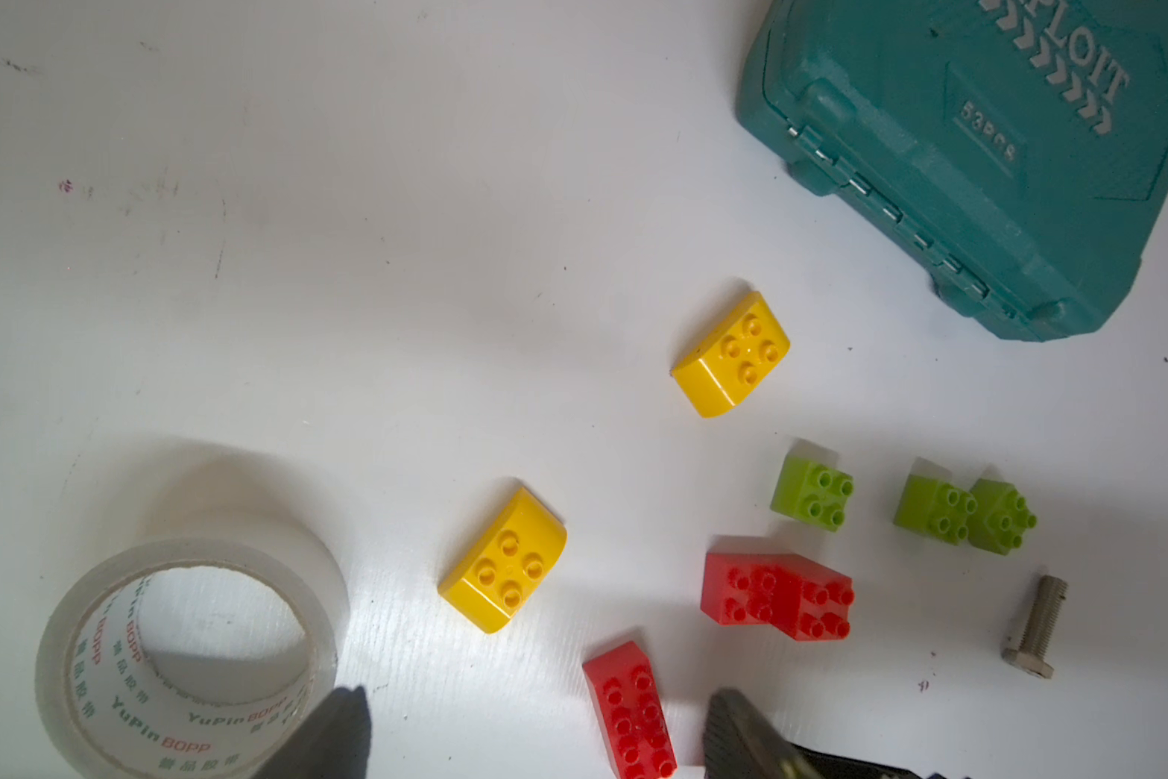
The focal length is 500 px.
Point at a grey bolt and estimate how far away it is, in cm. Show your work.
Pixel: (1031, 625)
Edges: (1025, 671), (1059, 578)
Size in pixels = √((1059 - 1025)² + (671 - 578)²) = 99 px
Actual size ≈ 6.4 cm
Distance from the camera = focal length × actual size / size in pixels = 500 × 6.4 / 99 = 32.3 cm
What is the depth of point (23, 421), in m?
0.196
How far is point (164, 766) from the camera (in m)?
0.183
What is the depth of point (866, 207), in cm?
26.2
